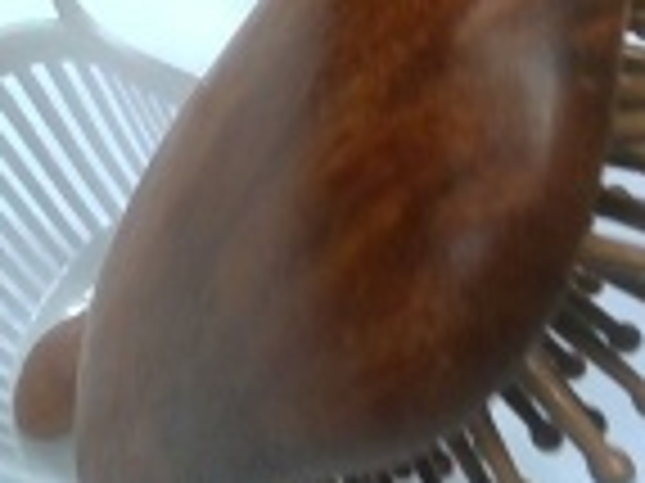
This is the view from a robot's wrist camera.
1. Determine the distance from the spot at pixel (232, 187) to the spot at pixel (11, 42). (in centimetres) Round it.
About 16 cm.
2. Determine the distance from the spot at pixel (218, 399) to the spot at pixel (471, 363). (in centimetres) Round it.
About 4 cm.
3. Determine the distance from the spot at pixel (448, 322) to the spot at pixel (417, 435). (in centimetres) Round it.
About 1 cm.
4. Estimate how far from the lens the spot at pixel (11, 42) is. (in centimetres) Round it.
Estimated at 24 cm.
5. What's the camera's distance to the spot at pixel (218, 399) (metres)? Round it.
It's 0.10 m away.
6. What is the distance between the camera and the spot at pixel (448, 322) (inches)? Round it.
Looks like 3 in.
